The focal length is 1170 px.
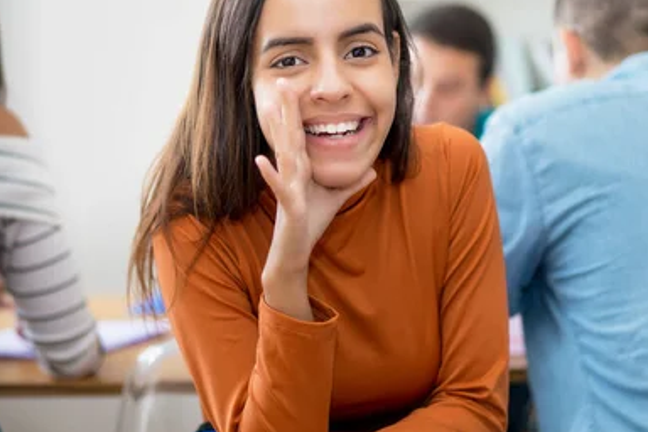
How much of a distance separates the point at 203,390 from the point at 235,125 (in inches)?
12.5

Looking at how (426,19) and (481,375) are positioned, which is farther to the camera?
(426,19)

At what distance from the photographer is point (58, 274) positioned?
186cm

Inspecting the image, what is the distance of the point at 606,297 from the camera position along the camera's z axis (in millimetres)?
1546

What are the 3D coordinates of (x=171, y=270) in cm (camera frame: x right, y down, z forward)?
(-18, 6, 138)

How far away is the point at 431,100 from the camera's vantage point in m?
3.00

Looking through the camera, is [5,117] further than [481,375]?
Yes

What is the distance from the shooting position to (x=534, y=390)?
5.43ft

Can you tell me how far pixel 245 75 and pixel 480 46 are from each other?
1772 millimetres

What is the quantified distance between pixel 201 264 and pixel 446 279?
30 cm

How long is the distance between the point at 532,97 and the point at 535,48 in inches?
77.5

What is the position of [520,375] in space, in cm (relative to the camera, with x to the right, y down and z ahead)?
(31, 25, 187)

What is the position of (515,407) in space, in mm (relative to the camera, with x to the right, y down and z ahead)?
(387, 387, 2373)

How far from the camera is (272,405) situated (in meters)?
1.27

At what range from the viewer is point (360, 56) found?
1385mm

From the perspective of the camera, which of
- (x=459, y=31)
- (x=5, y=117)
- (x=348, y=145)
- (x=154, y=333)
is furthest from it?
(x=459, y=31)

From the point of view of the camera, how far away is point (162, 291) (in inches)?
55.0

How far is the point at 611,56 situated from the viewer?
191 cm

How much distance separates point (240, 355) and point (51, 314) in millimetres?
612

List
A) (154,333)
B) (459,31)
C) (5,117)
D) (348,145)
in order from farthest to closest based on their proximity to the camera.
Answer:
(459,31) > (154,333) > (5,117) > (348,145)

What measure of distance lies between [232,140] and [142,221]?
15 cm

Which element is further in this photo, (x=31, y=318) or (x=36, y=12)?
(x=36, y=12)

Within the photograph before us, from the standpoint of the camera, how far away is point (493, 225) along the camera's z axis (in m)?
1.47
